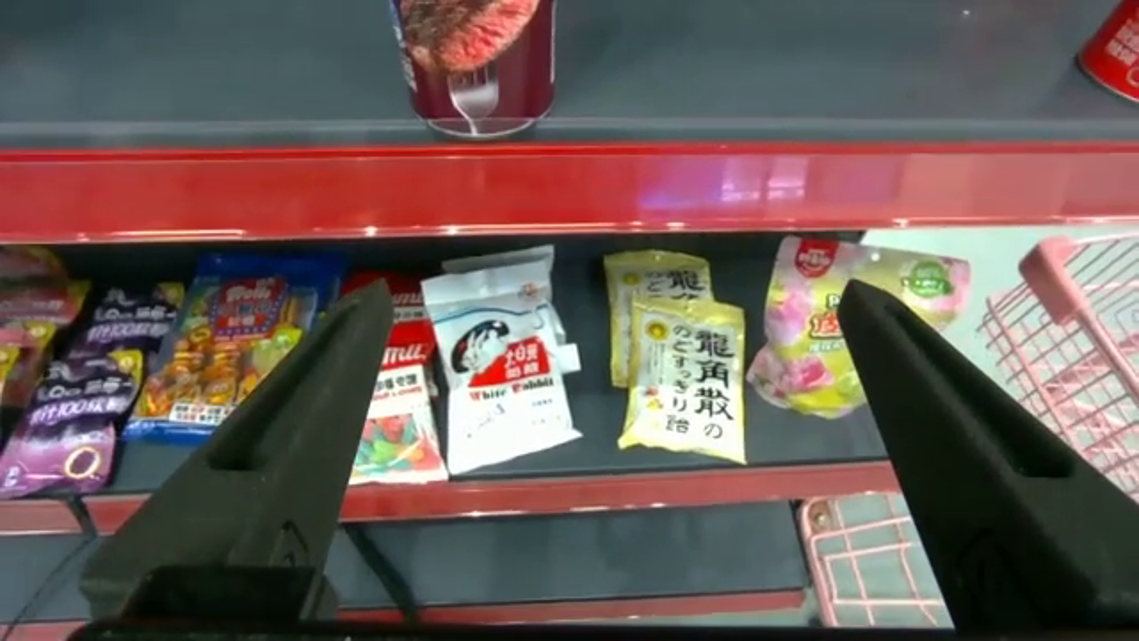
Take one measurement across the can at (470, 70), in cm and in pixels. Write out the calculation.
Physical size ≈ 6.2 cm
Endpoints: (404, 70), (554, 70)
Apparent size = 554 - 404 = 150 px
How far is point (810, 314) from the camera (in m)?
0.564
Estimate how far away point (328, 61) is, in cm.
29.1
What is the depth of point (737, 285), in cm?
74.5
